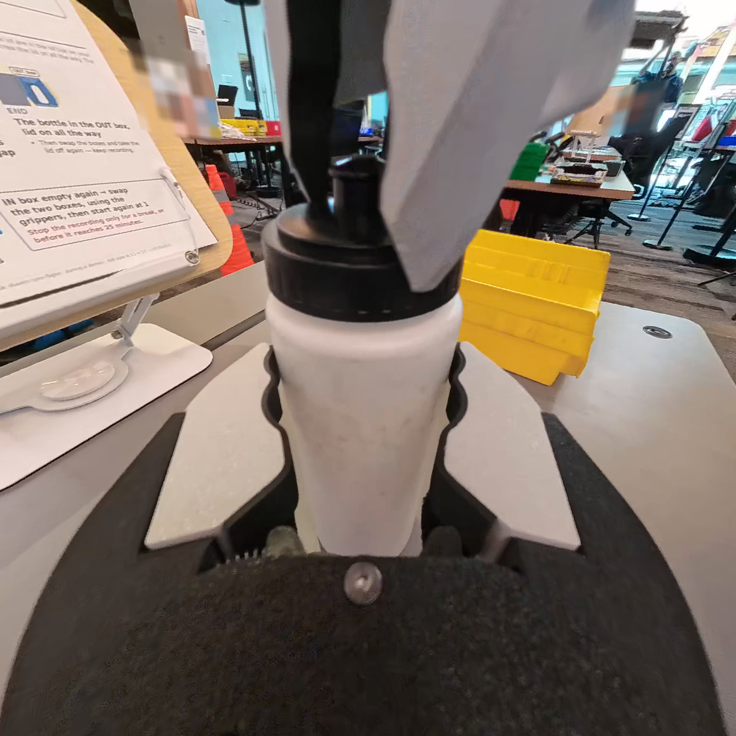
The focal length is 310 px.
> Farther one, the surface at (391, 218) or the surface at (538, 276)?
It's the surface at (538, 276).
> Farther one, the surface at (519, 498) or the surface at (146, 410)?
It's the surface at (146, 410).
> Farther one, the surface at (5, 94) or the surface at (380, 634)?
It's the surface at (5, 94).
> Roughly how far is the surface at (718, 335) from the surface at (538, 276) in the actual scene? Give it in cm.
About 217.7cm, straight-line.
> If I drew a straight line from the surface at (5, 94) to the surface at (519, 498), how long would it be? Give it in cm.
roughly 39.2cm
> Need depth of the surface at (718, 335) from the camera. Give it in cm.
Close to 176.1cm.
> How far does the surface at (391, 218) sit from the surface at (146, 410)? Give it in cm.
Just about 34.5cm.
